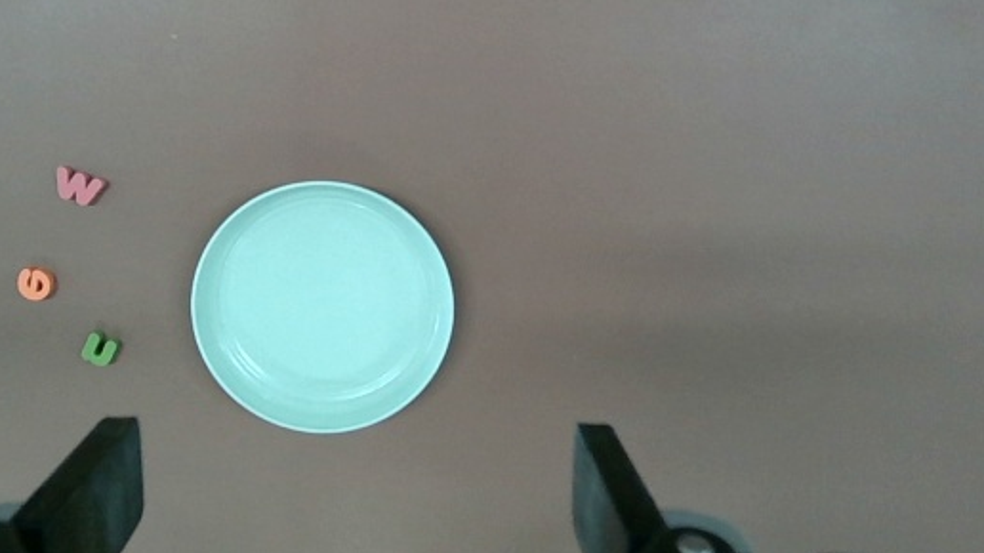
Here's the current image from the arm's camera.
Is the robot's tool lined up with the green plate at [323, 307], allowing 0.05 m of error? Nope
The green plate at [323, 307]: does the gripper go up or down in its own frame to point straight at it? down
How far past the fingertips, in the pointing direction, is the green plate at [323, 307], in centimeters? 41
